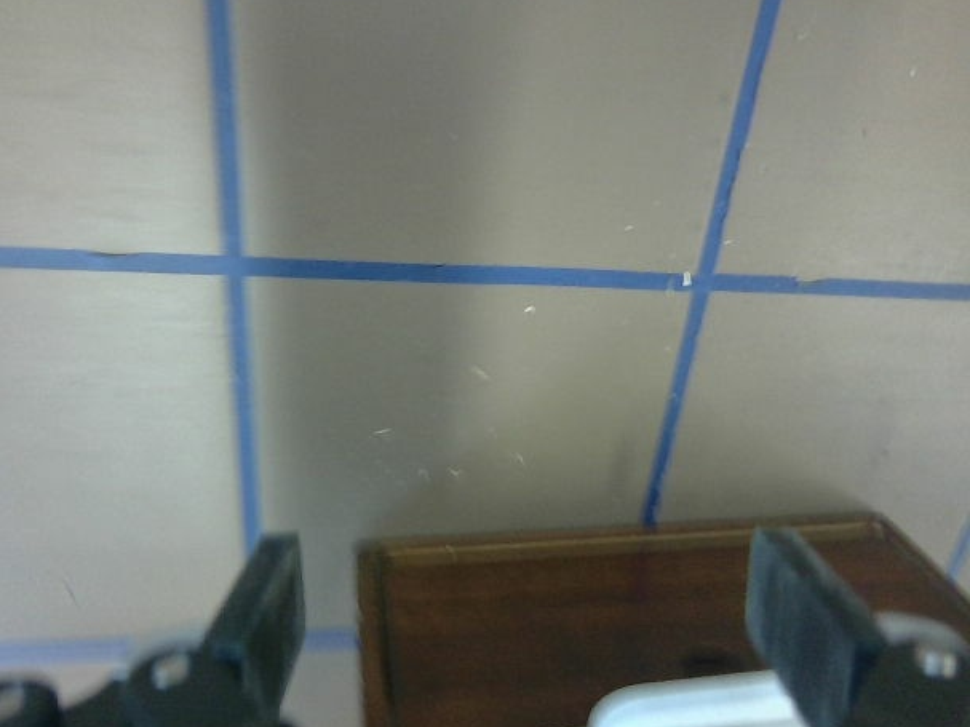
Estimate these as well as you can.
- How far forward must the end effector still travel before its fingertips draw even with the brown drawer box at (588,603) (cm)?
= 22.1
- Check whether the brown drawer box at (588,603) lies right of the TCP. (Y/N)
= Y
